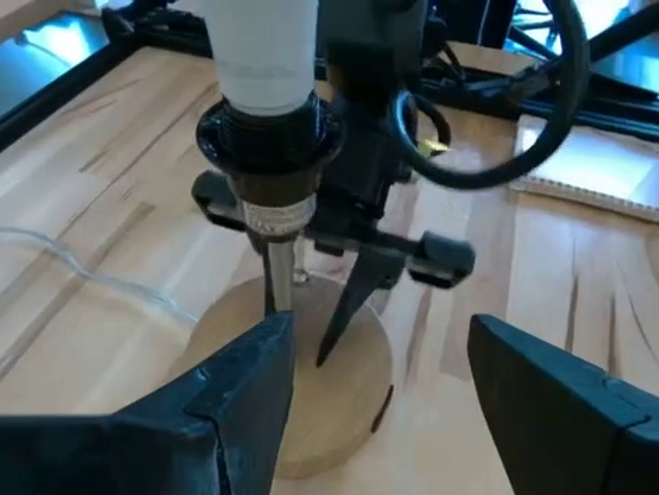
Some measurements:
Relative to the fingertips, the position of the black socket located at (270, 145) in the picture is higher.
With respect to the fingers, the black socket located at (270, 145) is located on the left.
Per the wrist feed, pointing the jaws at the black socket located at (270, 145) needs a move up.
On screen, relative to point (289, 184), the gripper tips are lower.
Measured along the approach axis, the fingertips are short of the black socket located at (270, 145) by 94 millimetres.
